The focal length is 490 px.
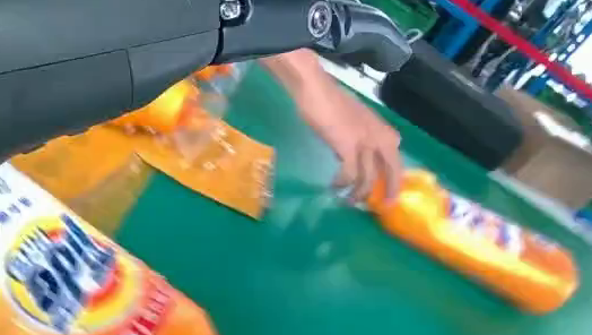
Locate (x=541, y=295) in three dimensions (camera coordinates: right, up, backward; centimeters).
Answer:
(29.2, -15.3, -58.4)

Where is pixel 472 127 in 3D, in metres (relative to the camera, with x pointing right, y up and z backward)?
(0.322, 0.074, -0.895)

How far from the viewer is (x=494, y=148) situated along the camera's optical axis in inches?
35.58

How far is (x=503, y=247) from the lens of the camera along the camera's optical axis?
1.870 feet

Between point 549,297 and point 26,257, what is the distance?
57.2 cm

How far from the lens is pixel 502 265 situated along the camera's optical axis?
1.868 feet

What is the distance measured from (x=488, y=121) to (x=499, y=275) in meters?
0.396

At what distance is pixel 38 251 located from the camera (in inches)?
8.98

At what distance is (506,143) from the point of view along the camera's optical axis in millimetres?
900

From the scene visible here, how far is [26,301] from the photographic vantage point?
213 millimetres

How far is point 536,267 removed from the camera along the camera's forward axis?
57.7 centimetres

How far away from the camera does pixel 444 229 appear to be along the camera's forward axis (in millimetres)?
554

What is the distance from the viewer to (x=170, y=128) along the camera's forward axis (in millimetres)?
451

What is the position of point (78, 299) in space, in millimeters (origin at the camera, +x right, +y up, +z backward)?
(-103, -62, -226)
